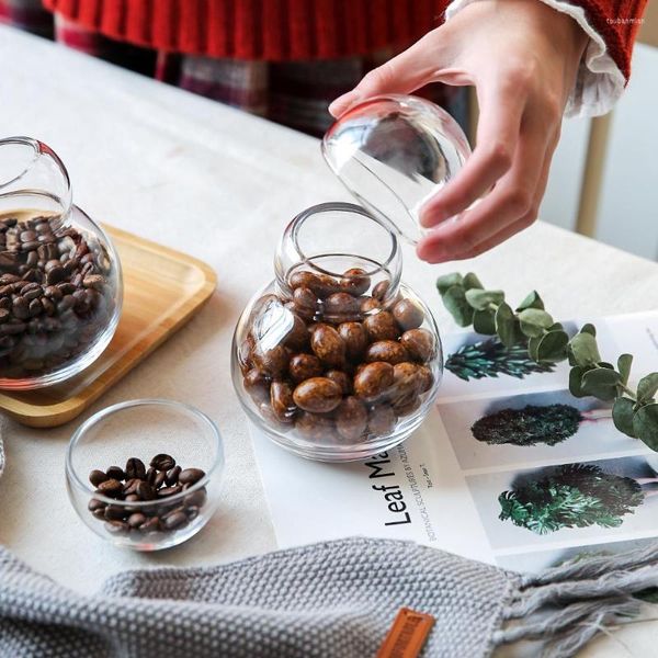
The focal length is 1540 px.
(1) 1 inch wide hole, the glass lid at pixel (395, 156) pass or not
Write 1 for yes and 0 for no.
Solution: 0
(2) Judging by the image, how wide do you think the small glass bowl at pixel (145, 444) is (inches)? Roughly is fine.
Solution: 3 inches
